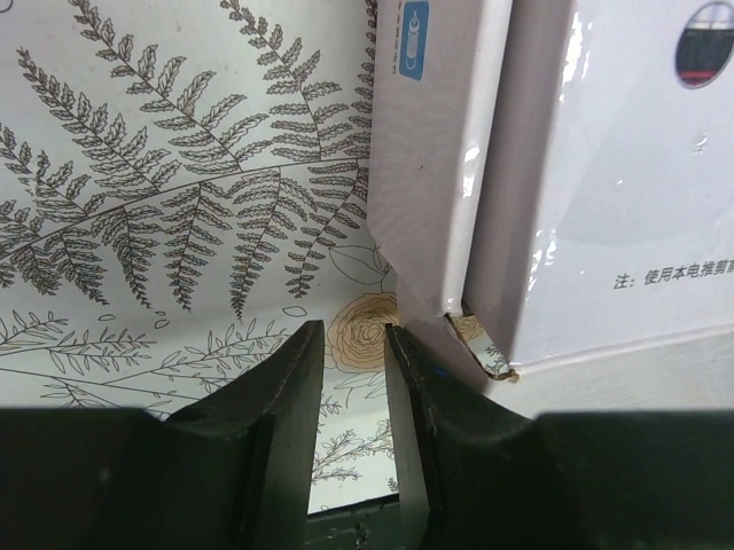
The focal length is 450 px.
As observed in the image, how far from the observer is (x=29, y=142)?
0.382 ft

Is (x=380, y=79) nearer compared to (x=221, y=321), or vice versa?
(x=380, y=79)

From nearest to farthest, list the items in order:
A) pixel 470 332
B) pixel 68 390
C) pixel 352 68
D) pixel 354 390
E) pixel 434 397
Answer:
pixel 434 397 < pixel 470 332 < pixel 352 68 < pixel 68 390 < pixel 354 390

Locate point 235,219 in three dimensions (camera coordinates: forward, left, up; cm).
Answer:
(14.3, 3.9, 1.9)

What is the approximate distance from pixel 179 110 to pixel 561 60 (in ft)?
0.32

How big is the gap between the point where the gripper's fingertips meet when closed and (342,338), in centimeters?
3.3

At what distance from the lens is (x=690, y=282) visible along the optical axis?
4.11 inches

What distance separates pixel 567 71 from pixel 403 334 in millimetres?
77

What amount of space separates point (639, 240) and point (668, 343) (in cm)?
3.7

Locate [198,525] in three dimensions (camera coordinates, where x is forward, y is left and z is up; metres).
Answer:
(0.045, 0.016, -0.025)

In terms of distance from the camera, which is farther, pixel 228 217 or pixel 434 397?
pixel 228 217

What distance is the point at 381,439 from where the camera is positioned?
22.1 cm

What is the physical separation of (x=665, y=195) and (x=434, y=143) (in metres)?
0.05

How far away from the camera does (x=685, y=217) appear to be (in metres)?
0.10

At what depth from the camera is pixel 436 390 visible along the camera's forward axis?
0.09 meters

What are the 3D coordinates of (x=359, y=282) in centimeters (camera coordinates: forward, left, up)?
(17.0, -0.1, -0.1)

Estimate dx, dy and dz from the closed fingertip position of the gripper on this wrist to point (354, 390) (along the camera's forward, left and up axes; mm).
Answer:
(49, 0, -31)

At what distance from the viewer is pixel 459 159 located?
92mm

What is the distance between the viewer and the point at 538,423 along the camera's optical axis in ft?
0.12

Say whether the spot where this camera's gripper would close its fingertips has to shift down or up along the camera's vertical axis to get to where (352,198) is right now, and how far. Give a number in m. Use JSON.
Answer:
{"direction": "up", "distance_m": 0.045}

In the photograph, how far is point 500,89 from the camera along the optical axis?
8.7 cm

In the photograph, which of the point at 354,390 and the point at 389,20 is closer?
the point at 389,20

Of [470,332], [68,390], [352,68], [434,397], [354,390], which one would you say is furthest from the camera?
[354,390]

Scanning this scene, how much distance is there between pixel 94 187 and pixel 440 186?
3.82 inches

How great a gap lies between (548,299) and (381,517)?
21.5 centimetres

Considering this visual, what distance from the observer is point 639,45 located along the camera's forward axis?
0.08 metres

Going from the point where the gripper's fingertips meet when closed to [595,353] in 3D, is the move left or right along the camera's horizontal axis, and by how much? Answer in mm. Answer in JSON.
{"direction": "right", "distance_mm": 58}
